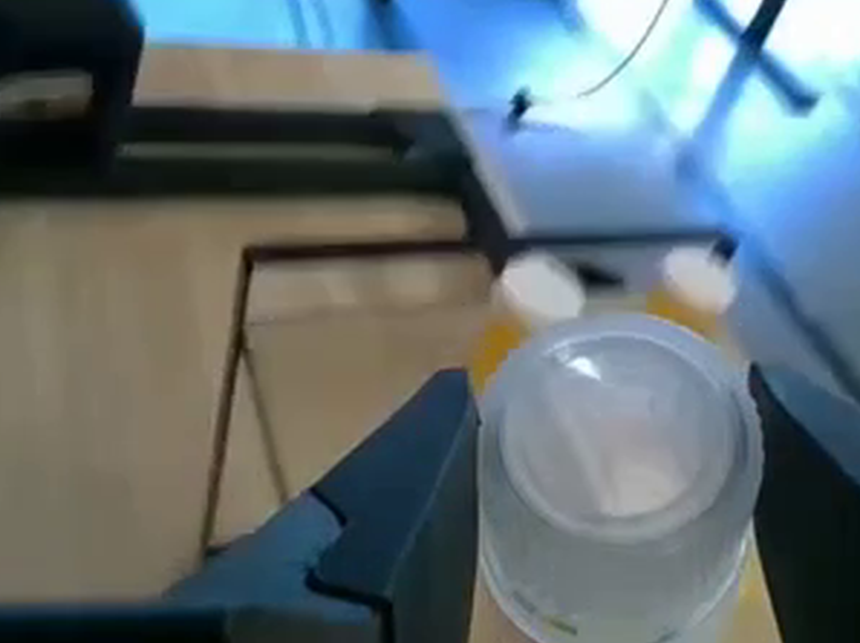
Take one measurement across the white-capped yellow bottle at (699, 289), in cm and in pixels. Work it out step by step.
Real span ≈ 2.5 cm
Edge pixels: (661, 273), (732, 304)
Span in the image = √((732 − 661)² + (304 − 273)²) = 77 px
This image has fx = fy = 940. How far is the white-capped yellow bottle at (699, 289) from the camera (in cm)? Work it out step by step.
Distance from the camera = focal length × real span ÷ span in the image = 940 × 2.5 ÷ 77 = 30.5 cm
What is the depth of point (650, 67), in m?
2.930
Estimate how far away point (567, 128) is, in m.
2.497
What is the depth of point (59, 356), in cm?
45.7
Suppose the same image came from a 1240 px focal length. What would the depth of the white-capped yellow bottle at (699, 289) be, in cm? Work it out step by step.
Distance from the camera = focal length × real span ÷ span in the image = 1240 × 2.5 ÷ 77 = 40.3 cm
